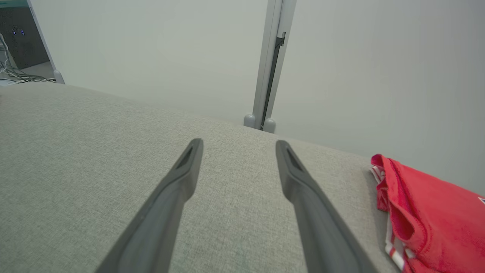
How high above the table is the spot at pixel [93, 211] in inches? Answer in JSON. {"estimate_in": 0.0}
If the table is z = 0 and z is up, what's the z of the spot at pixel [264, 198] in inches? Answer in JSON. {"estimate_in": 0.0}
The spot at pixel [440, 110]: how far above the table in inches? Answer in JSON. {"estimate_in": 1.2}
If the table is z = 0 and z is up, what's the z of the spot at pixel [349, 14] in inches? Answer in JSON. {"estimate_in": 7.9}
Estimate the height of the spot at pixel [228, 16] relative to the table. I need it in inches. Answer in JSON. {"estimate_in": 6.5}
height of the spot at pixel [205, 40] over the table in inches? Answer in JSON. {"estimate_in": 3.7}
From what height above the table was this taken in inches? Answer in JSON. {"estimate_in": 6.6}
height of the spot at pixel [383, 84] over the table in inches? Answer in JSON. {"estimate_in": 2.6}
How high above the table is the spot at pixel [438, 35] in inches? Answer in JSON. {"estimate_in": 7.5}
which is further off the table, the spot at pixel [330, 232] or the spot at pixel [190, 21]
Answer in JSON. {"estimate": "spot at pixel [190, 21]"}
